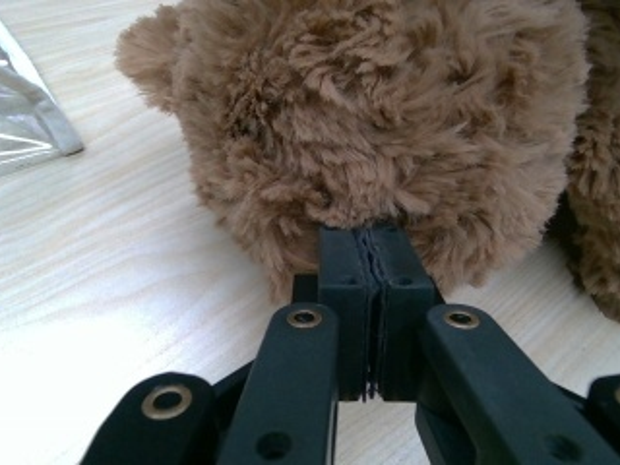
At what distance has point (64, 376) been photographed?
5.93 inches

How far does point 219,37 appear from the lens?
0.095 m

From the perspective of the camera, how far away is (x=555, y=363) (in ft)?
0.525

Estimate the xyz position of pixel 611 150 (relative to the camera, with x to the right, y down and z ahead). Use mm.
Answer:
(114, -31, 155)

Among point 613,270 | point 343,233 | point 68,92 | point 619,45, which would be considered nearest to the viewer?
point 343,233

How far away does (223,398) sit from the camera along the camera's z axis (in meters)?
0.066

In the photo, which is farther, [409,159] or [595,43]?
[595,43]

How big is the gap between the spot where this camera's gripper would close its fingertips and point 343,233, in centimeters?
1.2

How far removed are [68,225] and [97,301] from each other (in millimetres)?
46

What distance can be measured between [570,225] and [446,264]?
0.113 meters

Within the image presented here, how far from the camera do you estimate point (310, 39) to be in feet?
0.293

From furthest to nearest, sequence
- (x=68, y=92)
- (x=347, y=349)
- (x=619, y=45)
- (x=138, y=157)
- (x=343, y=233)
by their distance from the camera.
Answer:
(x=68, y=92) > (x=138, y=157) > (x=619, y=45) > (x=343, y=233) > (x=347, y=349)

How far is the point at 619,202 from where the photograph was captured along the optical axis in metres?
0.157

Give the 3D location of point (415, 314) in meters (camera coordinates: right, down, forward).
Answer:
(0.020, 0.016, 0.081)

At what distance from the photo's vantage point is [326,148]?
0.318 ft

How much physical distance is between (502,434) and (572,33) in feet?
0.298

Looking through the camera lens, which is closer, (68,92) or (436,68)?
(436,68)

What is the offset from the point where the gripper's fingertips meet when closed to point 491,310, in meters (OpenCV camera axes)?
(0.063, 0.025, 0.061)

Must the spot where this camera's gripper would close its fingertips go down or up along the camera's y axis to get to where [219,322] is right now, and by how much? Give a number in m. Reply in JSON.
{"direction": "down", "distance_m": 0.028}

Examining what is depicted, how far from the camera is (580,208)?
0.171m

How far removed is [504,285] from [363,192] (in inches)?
4.49

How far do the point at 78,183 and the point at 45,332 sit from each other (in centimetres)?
8.1

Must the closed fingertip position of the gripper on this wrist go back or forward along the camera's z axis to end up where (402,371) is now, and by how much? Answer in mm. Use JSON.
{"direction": "back", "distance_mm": 30}

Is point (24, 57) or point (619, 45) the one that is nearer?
point (619, 45)

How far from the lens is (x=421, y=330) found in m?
0.077

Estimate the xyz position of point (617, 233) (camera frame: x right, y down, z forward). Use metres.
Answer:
(0.121, 0.000, 0.161)
